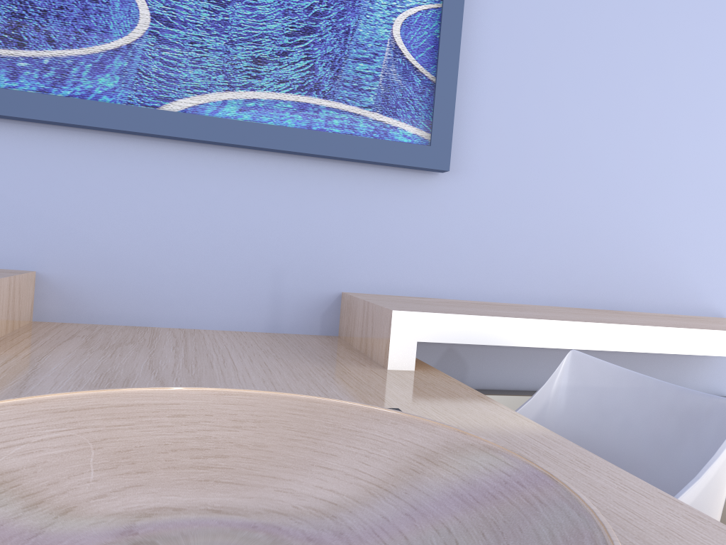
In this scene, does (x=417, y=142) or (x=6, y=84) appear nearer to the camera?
(x=6, y=84)

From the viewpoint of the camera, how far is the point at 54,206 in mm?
1531

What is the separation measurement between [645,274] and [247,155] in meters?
1.27

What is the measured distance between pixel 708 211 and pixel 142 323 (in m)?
1.75

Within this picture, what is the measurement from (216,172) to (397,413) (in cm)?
117

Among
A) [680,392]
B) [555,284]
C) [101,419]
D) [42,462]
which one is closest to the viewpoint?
[42,462]

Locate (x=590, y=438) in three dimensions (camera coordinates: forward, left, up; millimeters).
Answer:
(1203, -436, -318)

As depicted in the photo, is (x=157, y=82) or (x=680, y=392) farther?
(x=157, y=82)

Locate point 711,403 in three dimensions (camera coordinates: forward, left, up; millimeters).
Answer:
(980, -543, -204)

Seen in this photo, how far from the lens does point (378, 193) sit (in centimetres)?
174

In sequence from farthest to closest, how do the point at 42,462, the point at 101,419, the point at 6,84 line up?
the point at 6,84 > the point at 101,419 > the point at 42,462

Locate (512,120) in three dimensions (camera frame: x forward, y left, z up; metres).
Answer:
(1.83, -0.43, 0.44)

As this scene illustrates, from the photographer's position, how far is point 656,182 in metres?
1.97

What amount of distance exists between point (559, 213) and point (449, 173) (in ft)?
1.21

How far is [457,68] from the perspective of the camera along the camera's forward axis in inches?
67.0

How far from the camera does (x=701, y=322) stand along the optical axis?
1.73m

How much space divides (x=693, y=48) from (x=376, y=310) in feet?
4.62

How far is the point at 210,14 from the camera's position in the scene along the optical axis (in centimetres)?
153

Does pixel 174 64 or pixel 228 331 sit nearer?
pixel 174 64

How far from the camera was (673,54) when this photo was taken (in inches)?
77.1

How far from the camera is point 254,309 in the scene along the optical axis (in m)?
1.67

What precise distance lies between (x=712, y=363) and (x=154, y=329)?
1740 mm

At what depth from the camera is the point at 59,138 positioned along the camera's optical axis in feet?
5.00
